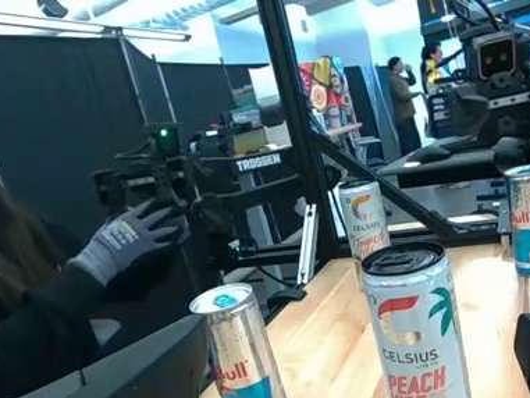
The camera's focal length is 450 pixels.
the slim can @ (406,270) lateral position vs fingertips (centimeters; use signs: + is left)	-4
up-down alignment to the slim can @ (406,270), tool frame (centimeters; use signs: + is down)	5
